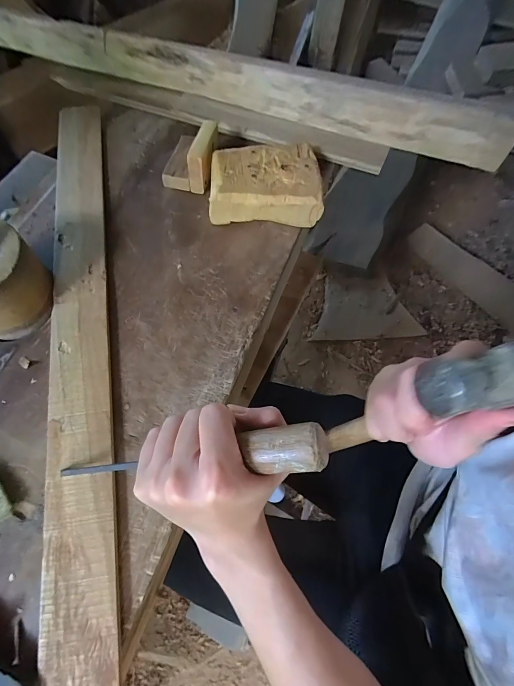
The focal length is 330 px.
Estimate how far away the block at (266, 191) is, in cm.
40.9
